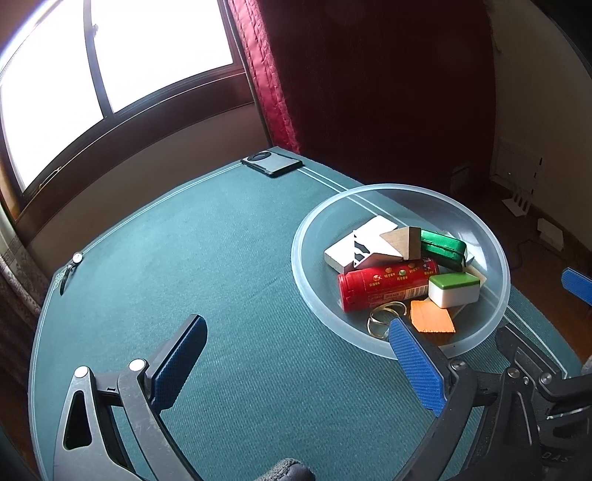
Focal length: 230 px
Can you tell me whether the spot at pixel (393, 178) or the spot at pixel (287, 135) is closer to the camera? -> That's the spot at pixel (287, 135).
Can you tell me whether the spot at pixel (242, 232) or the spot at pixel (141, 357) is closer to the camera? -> That's the spot at pixel (141, 357).
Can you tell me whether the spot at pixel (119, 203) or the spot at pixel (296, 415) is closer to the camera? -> That's the spot at pixel (296, 415).
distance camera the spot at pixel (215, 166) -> 65.5cm, roughly.
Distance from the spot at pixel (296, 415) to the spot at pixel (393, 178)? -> ~72.3cm
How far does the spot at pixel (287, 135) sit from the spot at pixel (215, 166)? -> Approximately 27.3cm.
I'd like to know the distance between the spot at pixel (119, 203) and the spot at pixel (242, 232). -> It comes to 55.7cm.
